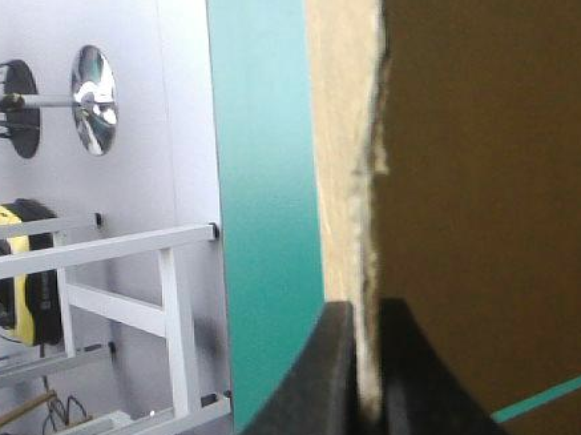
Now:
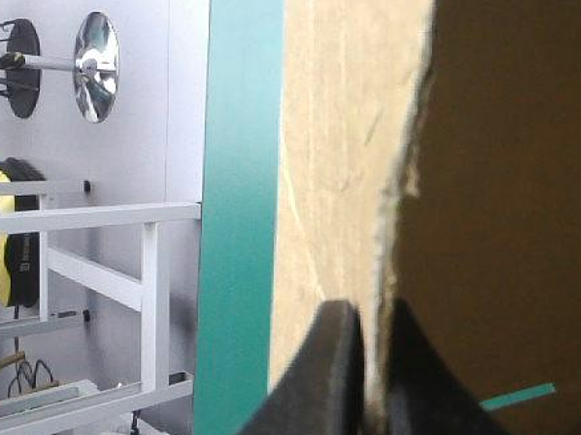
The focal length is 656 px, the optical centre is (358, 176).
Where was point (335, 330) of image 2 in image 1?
on the gripper
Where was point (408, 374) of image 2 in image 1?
on the gripper
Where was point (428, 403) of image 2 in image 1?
on the gripper
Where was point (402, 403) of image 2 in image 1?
on the gripper
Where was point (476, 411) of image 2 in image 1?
on the gripper
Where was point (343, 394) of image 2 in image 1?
on the gripper
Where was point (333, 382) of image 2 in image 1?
on the gripper
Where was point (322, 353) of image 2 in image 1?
on the gripper
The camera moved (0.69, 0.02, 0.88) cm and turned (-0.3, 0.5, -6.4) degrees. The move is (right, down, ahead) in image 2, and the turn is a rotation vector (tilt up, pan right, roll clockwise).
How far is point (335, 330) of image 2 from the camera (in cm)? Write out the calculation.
In image 1: it moves with the camera, so can't triangulate
Depth ≈ 10.2 cm
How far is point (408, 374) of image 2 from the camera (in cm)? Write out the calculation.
In image 1: it moves with the camera, so can't triangulate
Depth ≈ 8.9 cm
